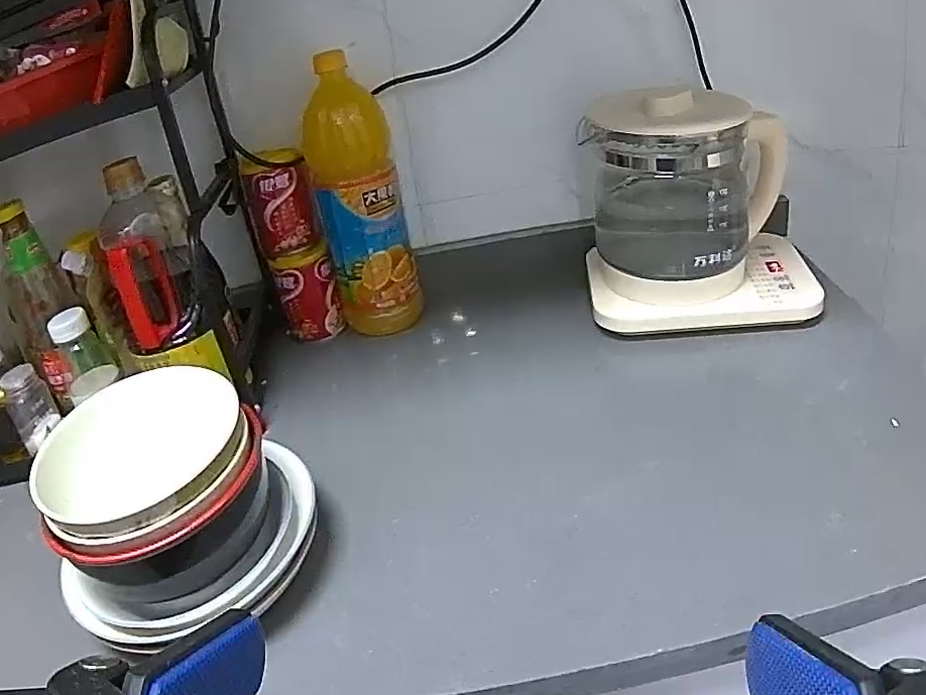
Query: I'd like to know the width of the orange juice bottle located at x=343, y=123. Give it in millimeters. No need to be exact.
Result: 78 mm
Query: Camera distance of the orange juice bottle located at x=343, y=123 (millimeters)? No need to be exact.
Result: 616 mm
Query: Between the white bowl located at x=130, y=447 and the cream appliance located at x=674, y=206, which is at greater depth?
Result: the cream appliance
